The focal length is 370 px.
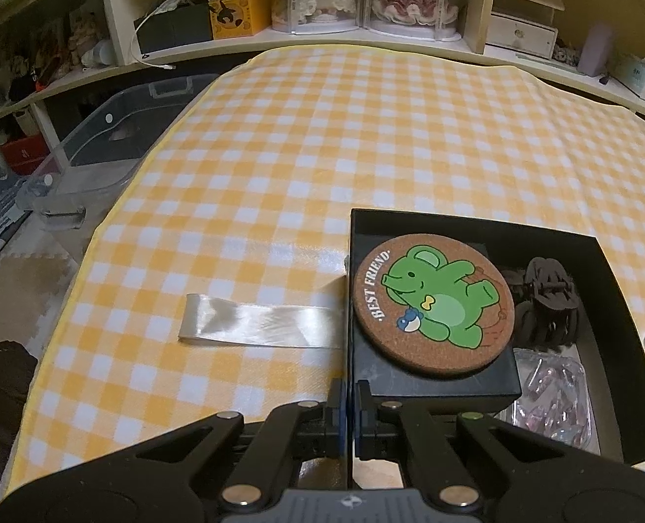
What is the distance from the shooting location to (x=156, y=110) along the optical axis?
687mm

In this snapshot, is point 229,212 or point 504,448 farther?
point 229,212

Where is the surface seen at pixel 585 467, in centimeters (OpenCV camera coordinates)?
(5.3, 4.1, 5.1)

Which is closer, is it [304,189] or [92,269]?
[92,269]

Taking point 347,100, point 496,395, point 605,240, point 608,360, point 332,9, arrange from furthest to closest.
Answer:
point 332,9
point 347,100
point 605,240
point 608,360
point 496,395

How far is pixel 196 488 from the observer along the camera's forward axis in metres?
0.06

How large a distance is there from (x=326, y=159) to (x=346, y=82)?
0.19 metres

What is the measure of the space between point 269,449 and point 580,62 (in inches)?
33.89

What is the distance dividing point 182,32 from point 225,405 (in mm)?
732

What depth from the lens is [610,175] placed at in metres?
0.38

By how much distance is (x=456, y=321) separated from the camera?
19.1 cm

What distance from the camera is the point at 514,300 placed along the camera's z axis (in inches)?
9.11

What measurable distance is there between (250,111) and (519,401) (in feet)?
1.37

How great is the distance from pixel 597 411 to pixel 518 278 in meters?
0.12

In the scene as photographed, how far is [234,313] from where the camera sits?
25.4 centimetres

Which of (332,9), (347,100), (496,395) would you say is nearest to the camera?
(496,395)

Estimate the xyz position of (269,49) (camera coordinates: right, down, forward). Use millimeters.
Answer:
(-103, -396, 595)

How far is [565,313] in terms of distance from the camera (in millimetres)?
213

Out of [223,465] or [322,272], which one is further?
[322,272]

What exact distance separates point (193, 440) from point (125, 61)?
81.1 centimetres

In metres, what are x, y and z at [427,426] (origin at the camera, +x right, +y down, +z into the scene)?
(0.025, 0.040, 0.081)

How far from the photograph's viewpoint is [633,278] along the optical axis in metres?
0.28

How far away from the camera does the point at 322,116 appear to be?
1.365 feet
